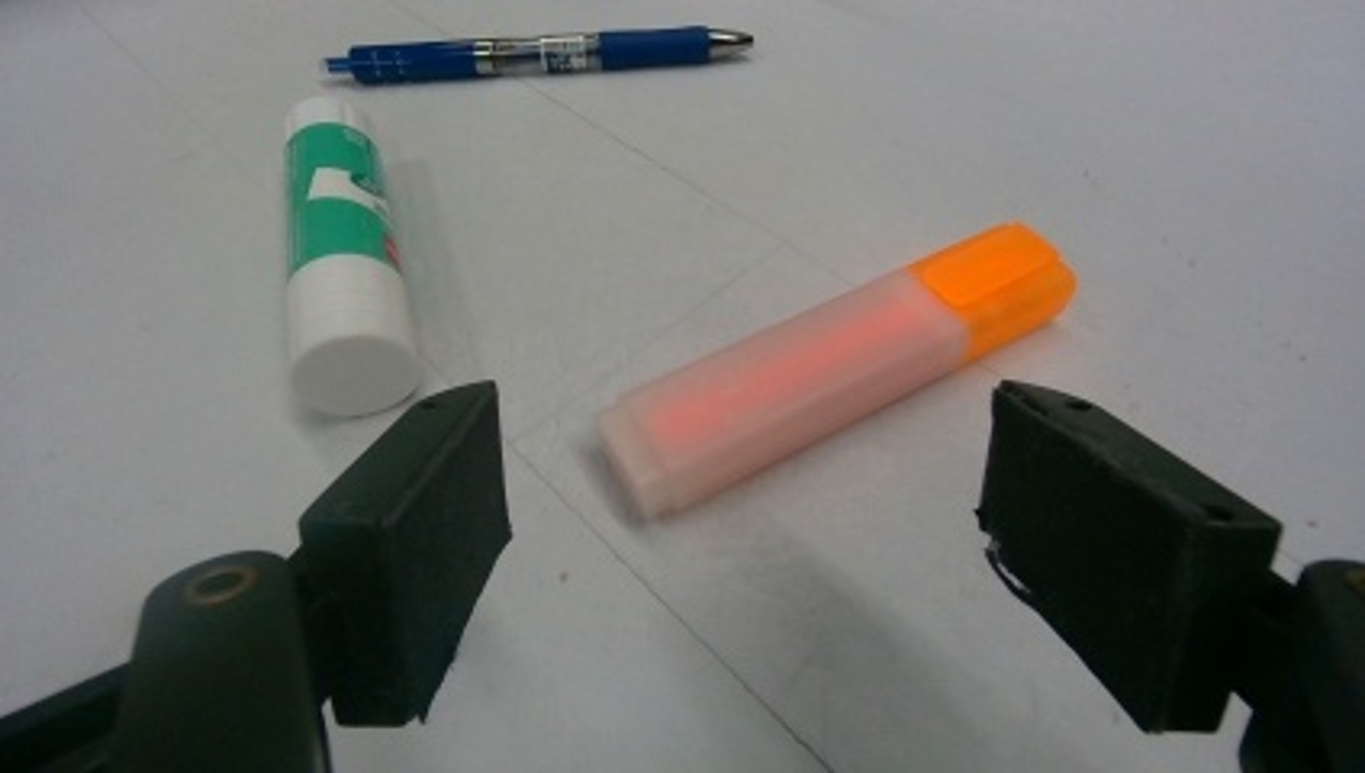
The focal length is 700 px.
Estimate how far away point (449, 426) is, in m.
0.08
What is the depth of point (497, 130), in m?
0.23
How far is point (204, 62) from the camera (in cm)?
25.4
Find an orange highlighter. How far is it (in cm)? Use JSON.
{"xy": [838, 368], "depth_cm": 14.7}
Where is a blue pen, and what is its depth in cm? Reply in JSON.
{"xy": [539, 53], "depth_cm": 24.1}
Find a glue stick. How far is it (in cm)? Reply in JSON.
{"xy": [342, 256], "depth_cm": 15.3}
